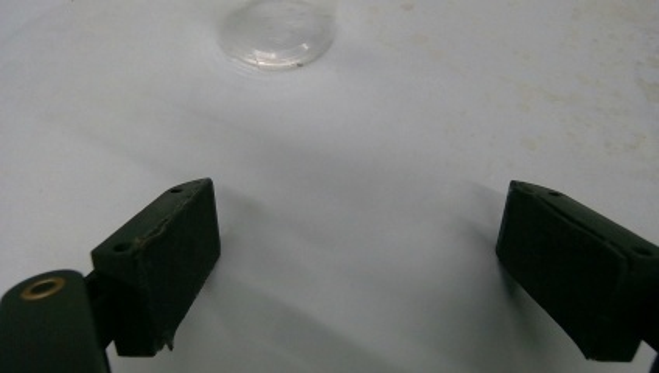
Q: Of the surface at (16, 185) and the surface at (160, 56), which is a longer way from the camera?
A. the surface at (16, 185)
B. the surface at (160, 56)
A: B
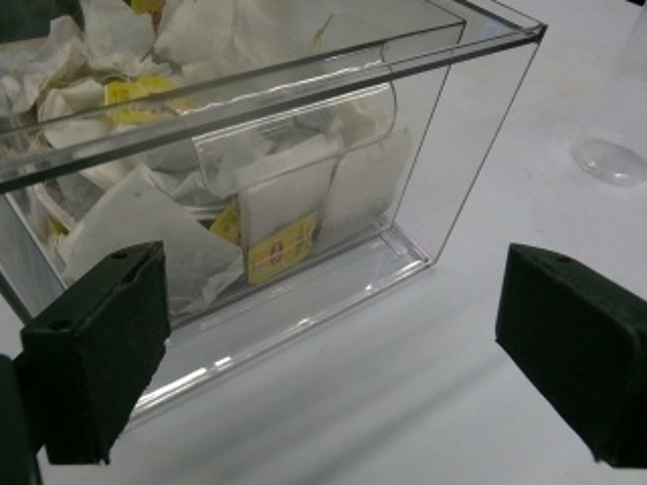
Q: Of the surface at (106, 336) and the surface at (496, 399), which is a longer way from the camera?
A. the surface at (106, 336)
B. the surface at (496, 399)
A: B
